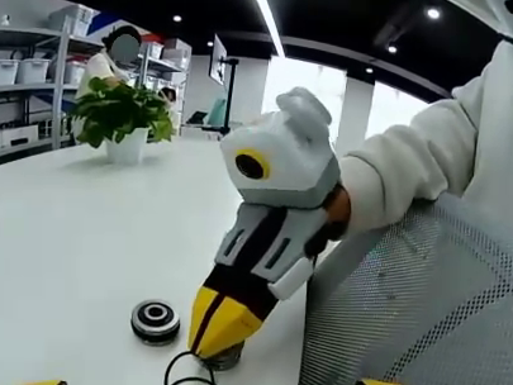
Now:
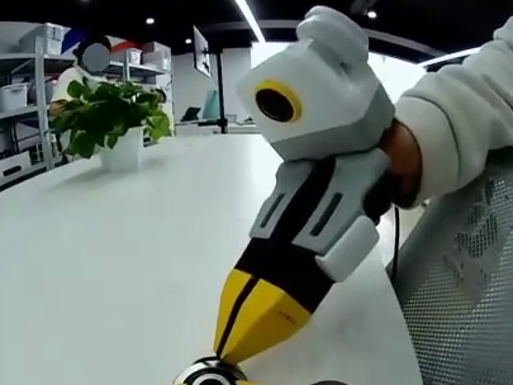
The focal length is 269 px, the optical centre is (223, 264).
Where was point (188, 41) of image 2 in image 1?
[209, 44]
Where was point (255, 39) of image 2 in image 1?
[275, 53]
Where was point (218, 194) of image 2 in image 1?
[198, 200]
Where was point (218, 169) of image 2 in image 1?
[206, 177]
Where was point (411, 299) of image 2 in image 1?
[323, 305]
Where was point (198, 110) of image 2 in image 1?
[204, 115]
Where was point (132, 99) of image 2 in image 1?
[143, 102]
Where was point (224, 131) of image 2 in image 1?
[225, 139]
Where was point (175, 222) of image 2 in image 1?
[159, 216]
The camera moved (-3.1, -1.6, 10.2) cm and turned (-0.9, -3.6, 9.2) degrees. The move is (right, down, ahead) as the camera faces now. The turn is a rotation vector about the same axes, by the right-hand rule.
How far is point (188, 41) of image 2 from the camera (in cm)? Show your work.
Match in image 1: (209, 44)
Lens distortion: too large to triangulate
Depth ≈ 390.0 cm
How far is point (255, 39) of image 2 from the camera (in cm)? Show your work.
Match in image 1: (275, 53)
Lens distortion: too large to triangulate
Depth ≈ 397.1 cm
